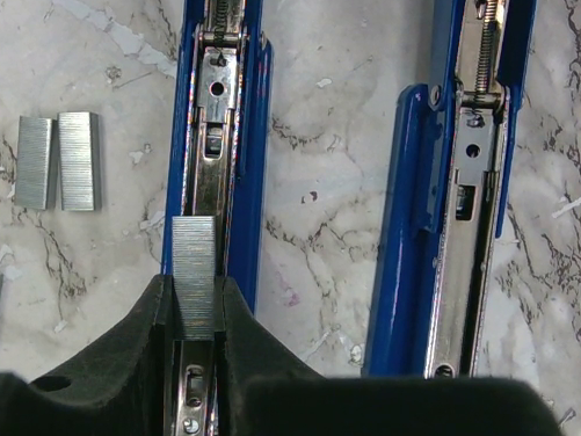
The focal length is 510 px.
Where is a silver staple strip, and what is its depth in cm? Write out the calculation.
Position in the image: (191, 227)
Opposite edges: (193, 216), (193, 339)
Size in pixels = 339 - 216 = 123 px
Physical size ≈ 3.5 cm
Depth = focal length · physical size / size in pixels = 510 · 3.5 / 123 = 14.5 cm
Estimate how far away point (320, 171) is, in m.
0.18
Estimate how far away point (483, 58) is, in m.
0.15
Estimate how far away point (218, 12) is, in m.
0.15
